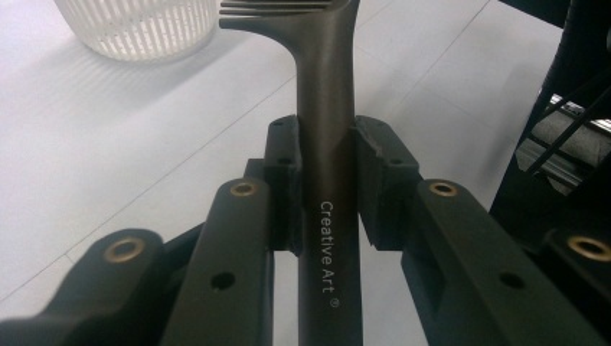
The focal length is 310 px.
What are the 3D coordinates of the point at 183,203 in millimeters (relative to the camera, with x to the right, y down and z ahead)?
(-82, 21, 209)

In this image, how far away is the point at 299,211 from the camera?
0.087 metres

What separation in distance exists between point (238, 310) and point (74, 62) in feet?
0.992

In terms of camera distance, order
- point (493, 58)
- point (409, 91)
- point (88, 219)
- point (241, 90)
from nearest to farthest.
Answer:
point (88, 219), point (241, 90), point (409, 91), point (493, 58)

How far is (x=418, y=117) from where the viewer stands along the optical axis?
28.7 centimetres

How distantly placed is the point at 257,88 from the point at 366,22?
17.0 cm

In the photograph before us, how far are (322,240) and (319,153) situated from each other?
25mm

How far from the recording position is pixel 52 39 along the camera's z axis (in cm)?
27.0

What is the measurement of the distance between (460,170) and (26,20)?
401 mm

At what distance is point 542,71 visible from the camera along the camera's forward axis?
359 millimetres

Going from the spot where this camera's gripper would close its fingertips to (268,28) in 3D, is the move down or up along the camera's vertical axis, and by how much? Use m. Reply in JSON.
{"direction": "up", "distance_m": 0.040}

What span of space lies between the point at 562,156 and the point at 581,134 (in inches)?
6.37

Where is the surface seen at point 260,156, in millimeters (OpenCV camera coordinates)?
(-35, -13, 241)

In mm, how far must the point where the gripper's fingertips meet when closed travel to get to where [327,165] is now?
15

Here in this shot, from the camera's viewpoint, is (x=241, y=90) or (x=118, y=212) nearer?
(x=118, y=212)

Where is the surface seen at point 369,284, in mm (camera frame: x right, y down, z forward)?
(41, 71, 200)

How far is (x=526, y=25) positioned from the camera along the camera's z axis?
0.413 metres

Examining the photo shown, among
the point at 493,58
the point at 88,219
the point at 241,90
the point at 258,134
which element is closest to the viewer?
the point at 88,219

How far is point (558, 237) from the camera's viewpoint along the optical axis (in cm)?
6.5

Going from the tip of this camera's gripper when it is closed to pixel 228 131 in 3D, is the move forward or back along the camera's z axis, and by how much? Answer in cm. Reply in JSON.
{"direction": "forward", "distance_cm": 13.8}

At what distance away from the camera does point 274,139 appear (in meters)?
0.094

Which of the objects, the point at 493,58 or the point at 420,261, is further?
the point at 493,58

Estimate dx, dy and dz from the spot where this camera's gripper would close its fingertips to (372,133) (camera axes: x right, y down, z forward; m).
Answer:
(0.015, -0.007, -0.013)

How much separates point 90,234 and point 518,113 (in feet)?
1.246

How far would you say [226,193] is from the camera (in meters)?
0.077

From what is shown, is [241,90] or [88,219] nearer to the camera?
[88,219]

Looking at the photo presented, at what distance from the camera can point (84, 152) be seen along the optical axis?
0.718 feet
